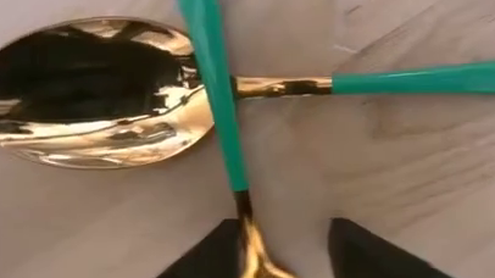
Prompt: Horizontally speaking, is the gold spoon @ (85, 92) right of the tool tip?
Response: Nope.

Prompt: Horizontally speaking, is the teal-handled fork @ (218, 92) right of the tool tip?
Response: Nope.

